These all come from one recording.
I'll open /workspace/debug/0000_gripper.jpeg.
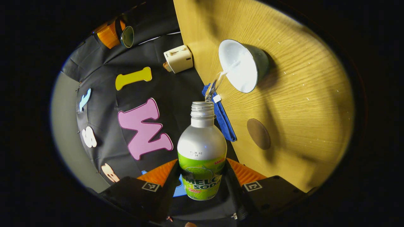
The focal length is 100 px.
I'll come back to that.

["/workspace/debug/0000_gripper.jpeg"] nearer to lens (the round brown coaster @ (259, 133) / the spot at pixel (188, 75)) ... The round brown coaster @ (259, 133)
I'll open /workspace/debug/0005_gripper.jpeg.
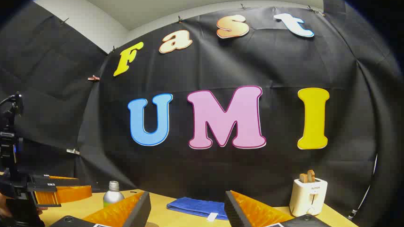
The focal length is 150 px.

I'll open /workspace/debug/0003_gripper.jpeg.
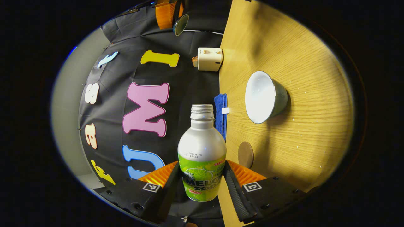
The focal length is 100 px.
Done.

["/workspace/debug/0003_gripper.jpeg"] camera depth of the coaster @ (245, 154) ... 24.0 cm
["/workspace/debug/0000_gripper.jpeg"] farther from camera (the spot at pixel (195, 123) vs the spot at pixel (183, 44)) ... The spot at pixel (183, 44)
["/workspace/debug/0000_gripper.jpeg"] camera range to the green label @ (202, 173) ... 10.2 cm
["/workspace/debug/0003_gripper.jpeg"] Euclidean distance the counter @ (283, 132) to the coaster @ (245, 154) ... 15.0 cm
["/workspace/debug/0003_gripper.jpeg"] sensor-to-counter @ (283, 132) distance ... 12.1 cm
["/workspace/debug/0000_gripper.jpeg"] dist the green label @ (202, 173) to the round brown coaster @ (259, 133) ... 20.2 cm
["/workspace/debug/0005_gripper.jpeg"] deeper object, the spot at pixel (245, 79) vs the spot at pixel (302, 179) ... The spot at pixel (245, 79)
